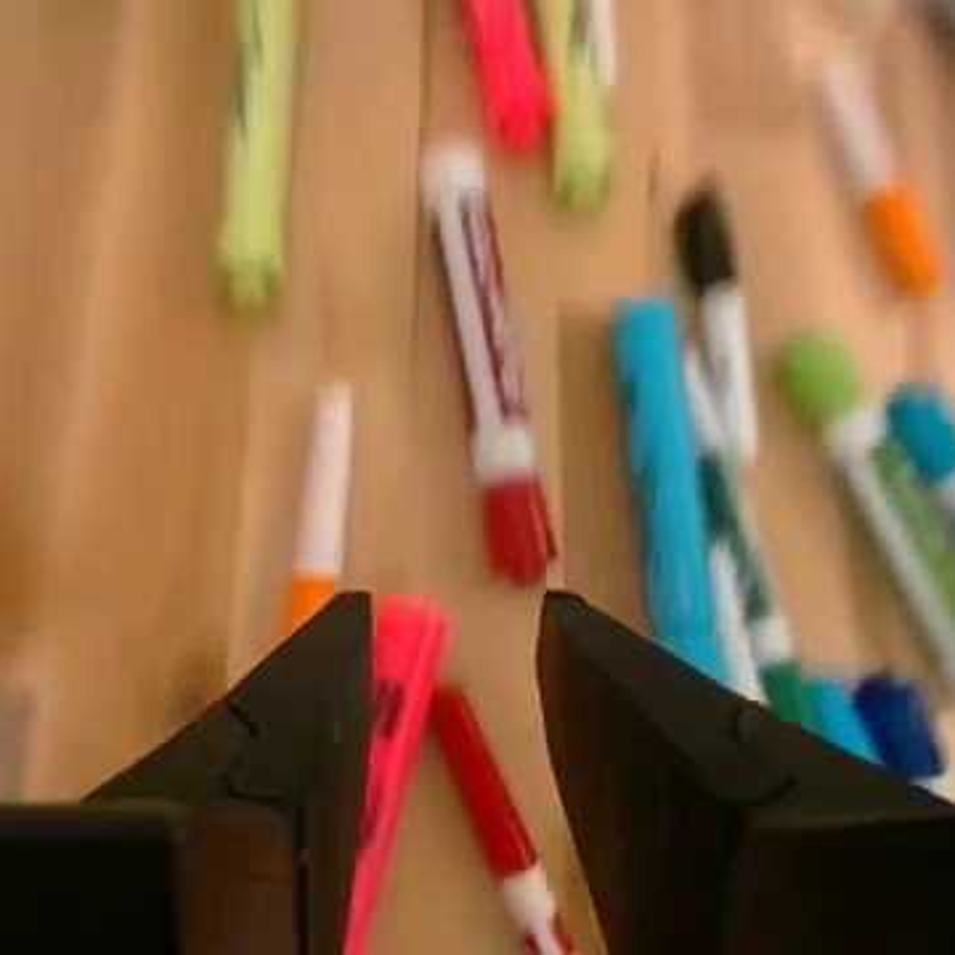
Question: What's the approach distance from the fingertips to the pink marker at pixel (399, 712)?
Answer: Around 7.4 cm forward.

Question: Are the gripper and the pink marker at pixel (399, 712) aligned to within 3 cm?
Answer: no

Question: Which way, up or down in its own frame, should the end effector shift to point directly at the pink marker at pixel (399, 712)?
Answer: It's down in the gripper's frame.

